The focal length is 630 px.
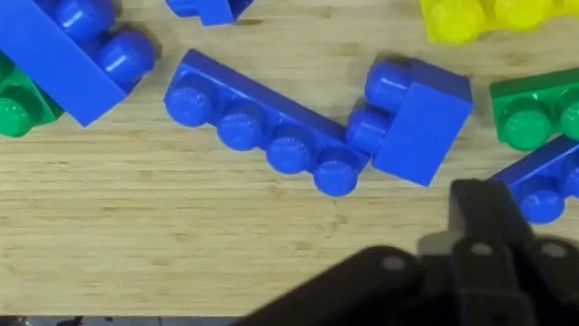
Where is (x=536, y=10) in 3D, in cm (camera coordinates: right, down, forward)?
(11.4, -7.1, 27.7)

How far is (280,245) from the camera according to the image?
45.5 cm

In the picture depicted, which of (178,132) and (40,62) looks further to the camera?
(178,132)

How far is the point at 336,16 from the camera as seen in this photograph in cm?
35.6

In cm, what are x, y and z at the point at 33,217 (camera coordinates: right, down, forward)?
(-17.8, 3.8, 47.5)

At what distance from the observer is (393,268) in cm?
11.6

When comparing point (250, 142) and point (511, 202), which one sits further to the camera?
point (250, 142)

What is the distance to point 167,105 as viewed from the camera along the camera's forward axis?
0.365 meters

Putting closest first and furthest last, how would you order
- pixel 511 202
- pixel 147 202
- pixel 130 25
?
1. pixel 511 202
2. pixel 130 25
3. pixel 147 202

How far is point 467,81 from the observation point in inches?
14.09

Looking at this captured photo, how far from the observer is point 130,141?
0.426m

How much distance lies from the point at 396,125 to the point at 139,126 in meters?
0.168

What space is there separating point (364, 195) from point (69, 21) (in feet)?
0.672

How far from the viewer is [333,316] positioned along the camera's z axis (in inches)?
4.05

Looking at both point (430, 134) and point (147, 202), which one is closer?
point (430, 134)

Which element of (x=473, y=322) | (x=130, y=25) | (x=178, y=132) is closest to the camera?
(x=473, y=322)

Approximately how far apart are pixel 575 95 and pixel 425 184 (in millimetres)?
101

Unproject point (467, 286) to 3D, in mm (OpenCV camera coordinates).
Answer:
(30, 21, 105)

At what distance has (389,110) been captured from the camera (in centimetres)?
35.7

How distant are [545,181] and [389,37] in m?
0.128

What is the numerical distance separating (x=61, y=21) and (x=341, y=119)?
0.165 metres

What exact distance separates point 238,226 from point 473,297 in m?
0.357

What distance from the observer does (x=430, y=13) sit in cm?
29.6
